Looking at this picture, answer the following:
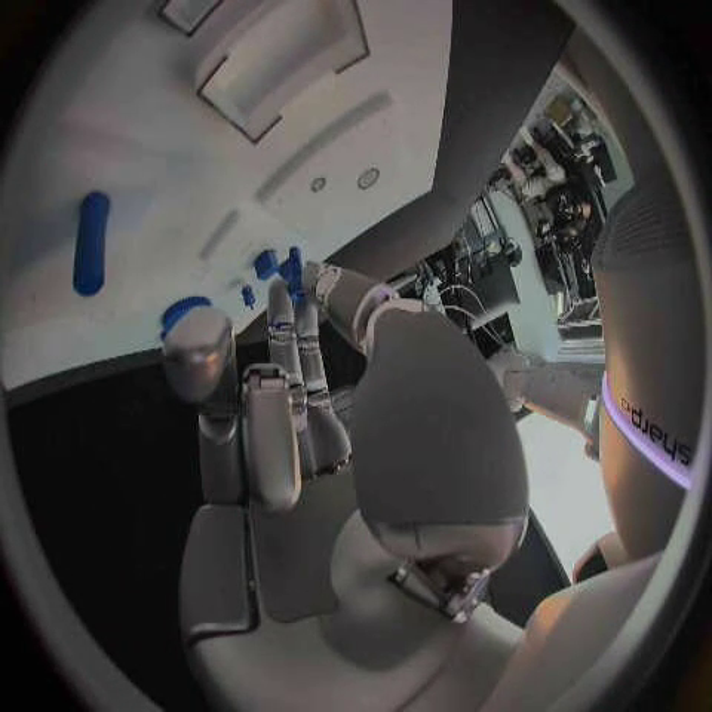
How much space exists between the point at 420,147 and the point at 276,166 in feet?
0.440

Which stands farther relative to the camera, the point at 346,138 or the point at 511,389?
the point at 511,389

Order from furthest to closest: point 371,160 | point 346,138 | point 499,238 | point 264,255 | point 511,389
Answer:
point 499,238 > point 511,389 > point 264,255 > point 371,160 > point 346,138

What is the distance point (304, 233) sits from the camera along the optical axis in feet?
0.633

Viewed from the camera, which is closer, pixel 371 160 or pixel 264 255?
pixel 371 160

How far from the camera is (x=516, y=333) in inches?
84.46

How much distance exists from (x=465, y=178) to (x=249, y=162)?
0.297m

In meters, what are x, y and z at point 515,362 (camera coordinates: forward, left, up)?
(0.404, -0.420, -0.016)

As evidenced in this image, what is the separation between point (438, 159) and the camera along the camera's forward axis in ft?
0.563

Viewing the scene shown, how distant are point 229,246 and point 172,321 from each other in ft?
0.295

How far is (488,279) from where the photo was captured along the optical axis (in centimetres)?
121.3

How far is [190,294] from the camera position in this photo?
164 millimetres

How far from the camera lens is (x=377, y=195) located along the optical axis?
189 mm

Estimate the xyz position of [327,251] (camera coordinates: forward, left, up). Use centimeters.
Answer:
(26.0, 3.2, 11.4)

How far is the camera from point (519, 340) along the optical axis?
213.7cm

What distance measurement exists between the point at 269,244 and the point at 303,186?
6.4 cm

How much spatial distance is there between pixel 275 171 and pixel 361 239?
19.1 centimetres

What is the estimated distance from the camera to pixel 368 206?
20.4 cm

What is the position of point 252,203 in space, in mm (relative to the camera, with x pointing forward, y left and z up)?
(124, 74, 91)

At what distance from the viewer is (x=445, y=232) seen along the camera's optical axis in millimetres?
442

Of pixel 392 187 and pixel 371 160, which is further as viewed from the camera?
pixel 392 187

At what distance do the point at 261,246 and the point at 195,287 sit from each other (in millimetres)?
77

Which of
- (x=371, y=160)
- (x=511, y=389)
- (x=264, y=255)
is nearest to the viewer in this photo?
(x=371, y=160)
